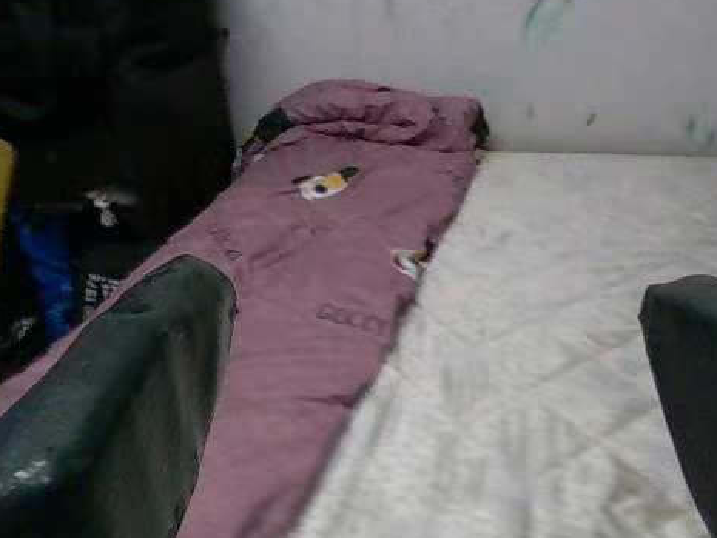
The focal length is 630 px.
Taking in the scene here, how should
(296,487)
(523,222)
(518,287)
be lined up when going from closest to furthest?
(296,487) < (518,287) < (523,222)

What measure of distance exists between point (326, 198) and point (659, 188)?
1.891 feet

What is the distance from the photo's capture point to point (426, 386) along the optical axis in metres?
0.69

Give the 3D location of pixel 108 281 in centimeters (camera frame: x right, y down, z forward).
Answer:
(-46.9, 2.4, 121.0)

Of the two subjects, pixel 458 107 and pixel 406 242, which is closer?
pixel 406 242

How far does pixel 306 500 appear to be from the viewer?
1.878 ft

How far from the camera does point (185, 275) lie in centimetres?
9.1

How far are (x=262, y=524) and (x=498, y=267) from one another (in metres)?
0.51

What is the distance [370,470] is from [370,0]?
0.97 metres

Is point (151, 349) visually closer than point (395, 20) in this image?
Yes

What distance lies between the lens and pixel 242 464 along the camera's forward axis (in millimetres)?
593

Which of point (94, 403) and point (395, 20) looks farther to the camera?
point (395, 20)

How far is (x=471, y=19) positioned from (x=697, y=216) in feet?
1.86

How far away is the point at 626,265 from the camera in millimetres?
861

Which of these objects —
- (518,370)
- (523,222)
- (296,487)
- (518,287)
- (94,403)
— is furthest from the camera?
(523,222)

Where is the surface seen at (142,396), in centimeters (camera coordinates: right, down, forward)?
(-2.3, 1.4, 6.7)

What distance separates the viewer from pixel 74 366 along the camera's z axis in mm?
68

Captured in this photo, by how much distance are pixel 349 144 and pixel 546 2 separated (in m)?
0.46

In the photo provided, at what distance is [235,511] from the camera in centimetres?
54.2

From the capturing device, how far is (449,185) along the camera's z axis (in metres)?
1.08

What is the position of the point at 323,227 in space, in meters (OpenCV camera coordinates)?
(-0.054, -0.065, 0.994)

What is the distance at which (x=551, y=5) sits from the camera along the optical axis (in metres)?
1.15

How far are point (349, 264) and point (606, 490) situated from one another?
0.46 m
